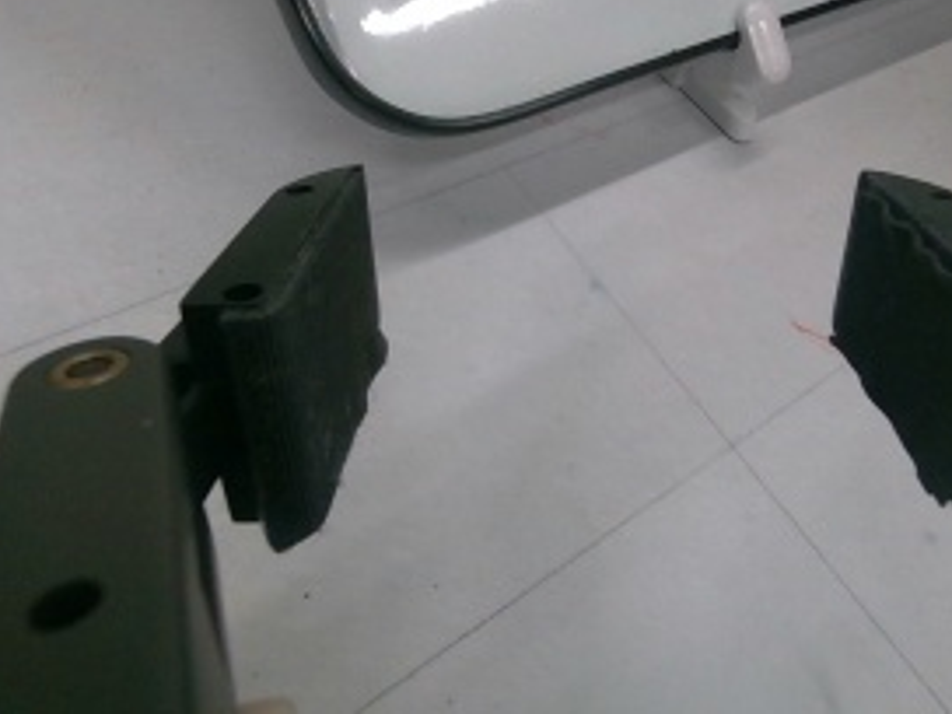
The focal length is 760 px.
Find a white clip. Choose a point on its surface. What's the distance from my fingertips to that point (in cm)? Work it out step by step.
Where the fingertips would meet: at (597, 261), depth: about 10.8 cm
White clip: at (726, 78), depth: about 21.5 cm
Ahead = object depth - fingertip depth = 21.5 - 10.8 = 10.7 cm
Right of the fingertips: about 4.1 cm
Down from the fingertips: about -5.7 cm
Straight-line distance = sqrt(ahead^2 + right^2 + down^2) = sqrt(10.7^2 + 4.1^2 + (-5.7)^2) = 12.8 cm
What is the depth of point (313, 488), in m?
0.085
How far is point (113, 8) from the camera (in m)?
0.203
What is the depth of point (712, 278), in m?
0.195
